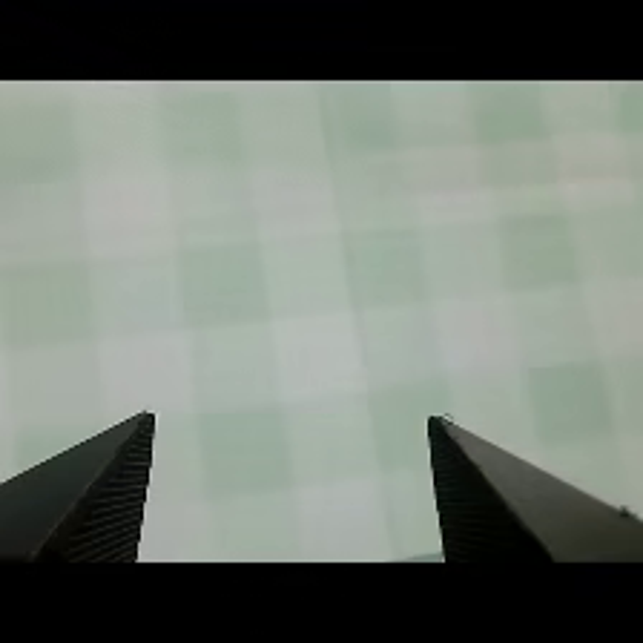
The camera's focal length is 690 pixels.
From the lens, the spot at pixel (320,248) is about 32.5cm away.
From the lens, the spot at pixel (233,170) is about 32.6cm away.
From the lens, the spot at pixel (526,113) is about 35.0cm away.
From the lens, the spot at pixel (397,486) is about 31.1cm away.
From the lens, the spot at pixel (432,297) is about 32.8cm away.
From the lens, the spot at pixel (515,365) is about 32.8cm away.
